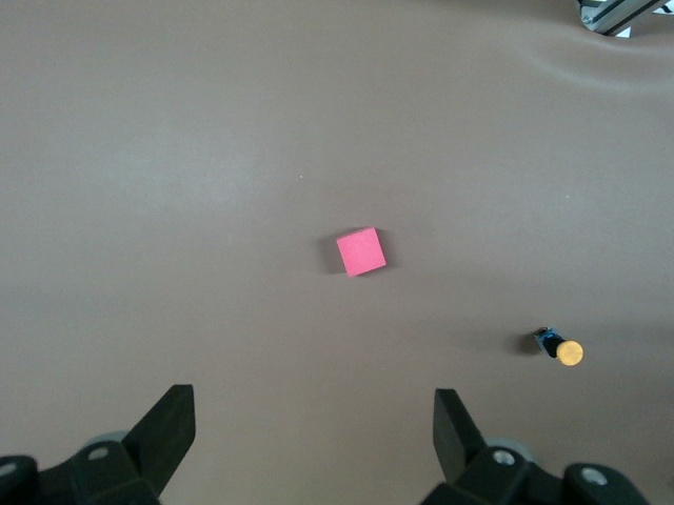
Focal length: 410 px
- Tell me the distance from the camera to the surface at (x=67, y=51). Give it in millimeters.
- 628 millimetres
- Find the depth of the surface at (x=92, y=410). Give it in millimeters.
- 685 millimetres
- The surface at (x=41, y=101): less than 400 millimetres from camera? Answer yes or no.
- no
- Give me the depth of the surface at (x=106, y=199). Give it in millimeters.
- 651 millimetres
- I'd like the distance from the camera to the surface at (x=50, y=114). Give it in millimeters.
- 637 millimetres
